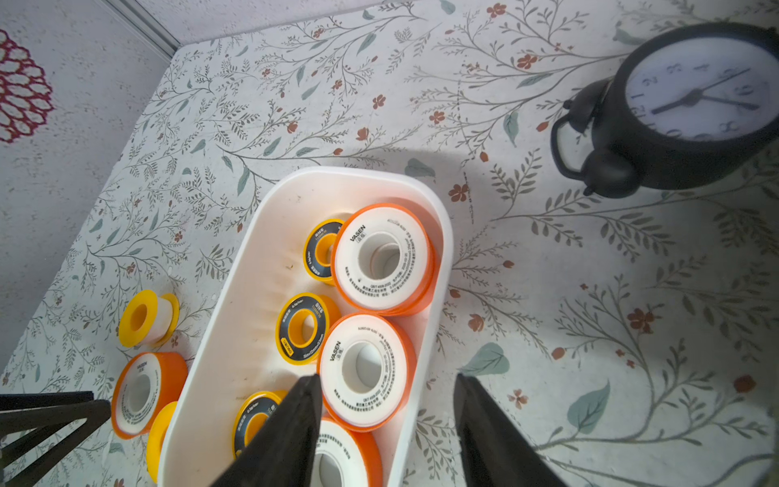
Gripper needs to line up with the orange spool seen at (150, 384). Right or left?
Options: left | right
left
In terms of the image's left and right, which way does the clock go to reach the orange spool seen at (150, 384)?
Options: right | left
left
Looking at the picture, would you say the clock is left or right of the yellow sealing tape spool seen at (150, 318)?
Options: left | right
right
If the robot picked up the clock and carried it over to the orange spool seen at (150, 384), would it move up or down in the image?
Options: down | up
down
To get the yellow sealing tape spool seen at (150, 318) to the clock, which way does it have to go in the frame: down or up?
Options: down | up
up
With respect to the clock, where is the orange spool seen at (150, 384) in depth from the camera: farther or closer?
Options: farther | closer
farther
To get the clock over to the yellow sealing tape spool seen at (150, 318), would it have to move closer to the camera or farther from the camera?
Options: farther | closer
farther
